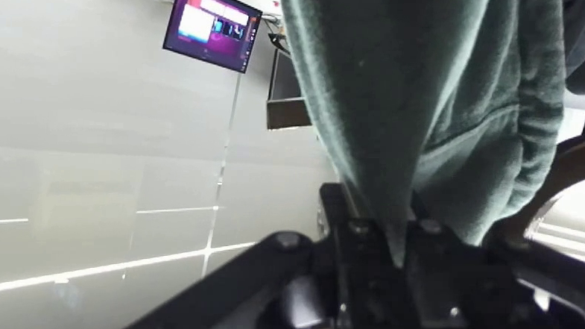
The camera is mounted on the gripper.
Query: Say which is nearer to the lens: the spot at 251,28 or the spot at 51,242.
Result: the spot at 51,242
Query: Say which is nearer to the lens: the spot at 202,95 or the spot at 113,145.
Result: the spot at 113,145
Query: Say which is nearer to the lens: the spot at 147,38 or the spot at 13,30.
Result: the spot at 13,30
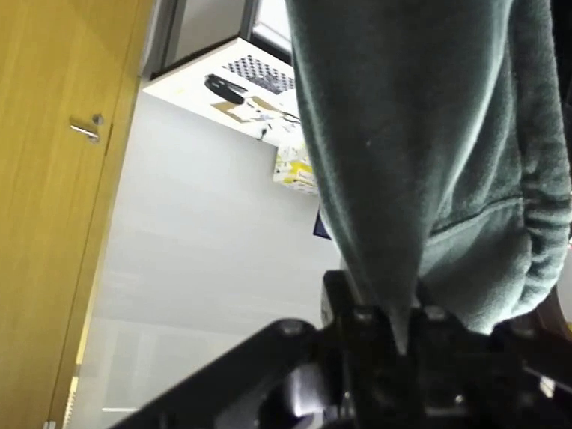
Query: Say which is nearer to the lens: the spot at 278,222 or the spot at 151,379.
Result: the spot at 151,379
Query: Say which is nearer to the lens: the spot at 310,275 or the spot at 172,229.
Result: the spot at 172,229
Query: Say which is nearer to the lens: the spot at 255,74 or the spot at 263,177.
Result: the spot at 255,74
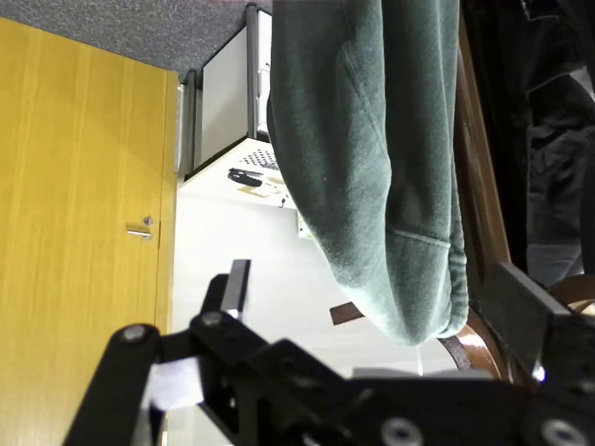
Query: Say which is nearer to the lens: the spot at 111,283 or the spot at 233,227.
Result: the spot at 111,283
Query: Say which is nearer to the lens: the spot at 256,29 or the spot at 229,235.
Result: the spot at 256,29
